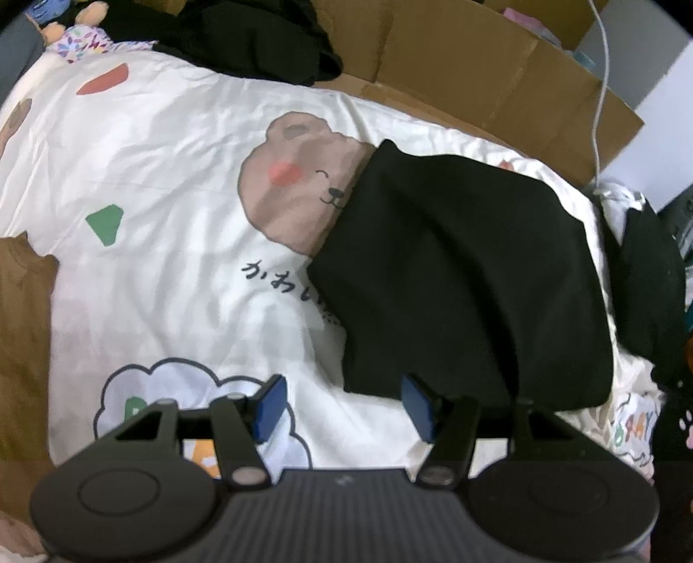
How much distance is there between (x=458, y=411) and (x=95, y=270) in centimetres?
30.9

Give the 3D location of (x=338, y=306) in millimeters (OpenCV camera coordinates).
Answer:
(-3, 0, 240)

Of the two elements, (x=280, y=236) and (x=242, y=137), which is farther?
(x=242, y=137)

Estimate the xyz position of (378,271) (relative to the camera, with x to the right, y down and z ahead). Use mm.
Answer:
(29, -27, 257)

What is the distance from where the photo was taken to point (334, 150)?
13.24 inches

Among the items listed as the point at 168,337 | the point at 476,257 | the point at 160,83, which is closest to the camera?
the point at 168,337

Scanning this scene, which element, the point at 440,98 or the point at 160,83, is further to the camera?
the point at 440,98

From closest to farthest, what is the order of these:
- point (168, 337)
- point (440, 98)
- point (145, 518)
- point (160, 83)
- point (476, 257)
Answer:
point (145, 518), point (168, 337), point (476, 257), point (160, 83), point (440, 98)

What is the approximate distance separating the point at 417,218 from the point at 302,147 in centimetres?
15.8

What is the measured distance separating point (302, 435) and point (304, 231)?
0.584 feet

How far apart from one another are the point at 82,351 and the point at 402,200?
0.325 m

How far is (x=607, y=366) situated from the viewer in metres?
0.266

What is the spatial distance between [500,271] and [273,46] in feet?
1.408

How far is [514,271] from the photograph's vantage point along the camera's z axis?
273 millimetres

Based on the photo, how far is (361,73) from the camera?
45.1 cm

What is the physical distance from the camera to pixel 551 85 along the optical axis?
33.0cm

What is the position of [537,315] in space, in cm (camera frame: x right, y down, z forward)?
(18.4, 0.9, 26.6)

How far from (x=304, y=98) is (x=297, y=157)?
122 mm

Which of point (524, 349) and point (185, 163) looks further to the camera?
point (185, 163)

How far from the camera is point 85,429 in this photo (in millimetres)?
185

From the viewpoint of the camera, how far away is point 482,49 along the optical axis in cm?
33.3

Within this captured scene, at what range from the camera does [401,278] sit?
25.9cm

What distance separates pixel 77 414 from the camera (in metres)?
0.187
